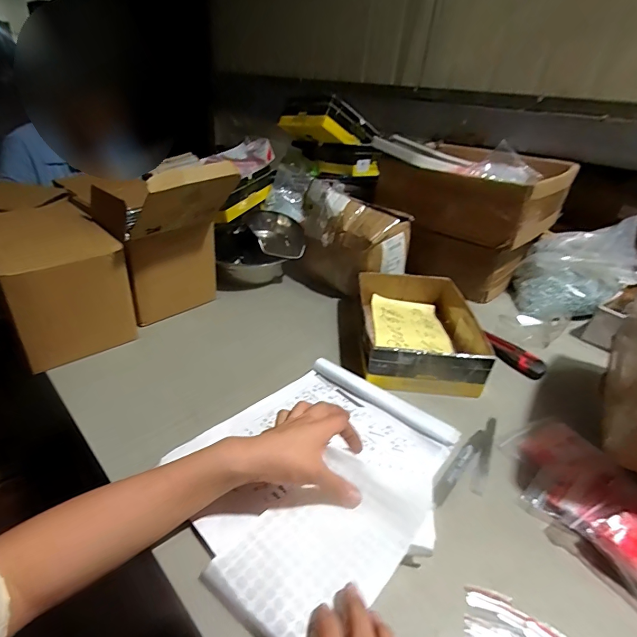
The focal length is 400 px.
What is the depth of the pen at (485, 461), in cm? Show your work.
Opposite edges: (490, 417), (477, 494)
True span parallel to the image plane: about 9.9 cm
Span in the image = sqrt((490 - 477)^2 + (494 - 417)^2) = 78 px
Depth = focal length * true span / span in the image = 400 * 9.9 / 78 = 50.8 cm
